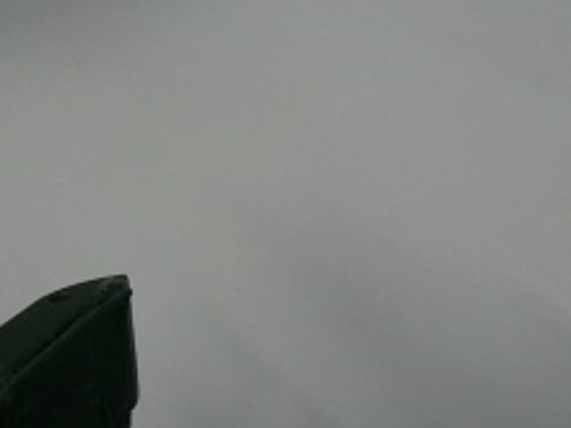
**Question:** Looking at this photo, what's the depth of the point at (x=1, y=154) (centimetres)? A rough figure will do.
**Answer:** 22 cm

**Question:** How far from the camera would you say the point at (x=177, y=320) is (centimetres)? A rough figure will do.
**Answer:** 16 cm

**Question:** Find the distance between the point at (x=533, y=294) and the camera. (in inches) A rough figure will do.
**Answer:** 6 in

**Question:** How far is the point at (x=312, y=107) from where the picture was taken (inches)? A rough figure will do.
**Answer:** 9 in

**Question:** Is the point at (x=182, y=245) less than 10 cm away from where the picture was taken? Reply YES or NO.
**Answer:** NO

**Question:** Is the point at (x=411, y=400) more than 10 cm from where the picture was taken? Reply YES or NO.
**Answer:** YES

